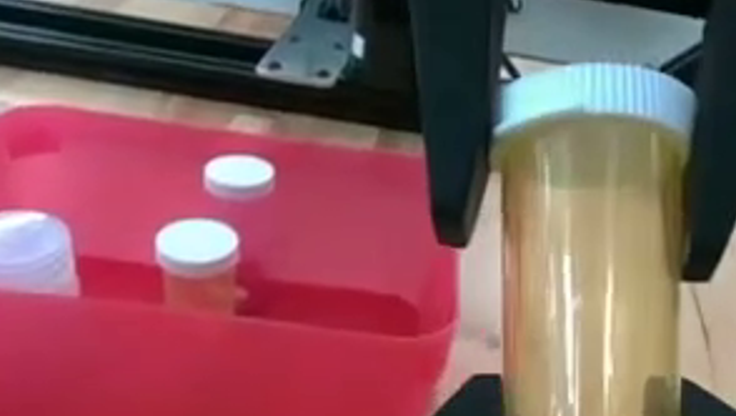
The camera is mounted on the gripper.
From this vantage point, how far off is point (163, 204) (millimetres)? Point (163, 204) sits about 356 millimetres away.
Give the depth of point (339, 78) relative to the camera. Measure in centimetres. Maybe 52.1 centimetres.
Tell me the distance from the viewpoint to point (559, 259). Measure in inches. Looks like 3.4 inches.
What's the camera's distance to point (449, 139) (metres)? I'd estimate 0.093 metres.
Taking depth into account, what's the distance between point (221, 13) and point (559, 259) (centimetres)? Straight line: 59.2 centimetres.
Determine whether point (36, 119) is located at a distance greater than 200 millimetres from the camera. yes
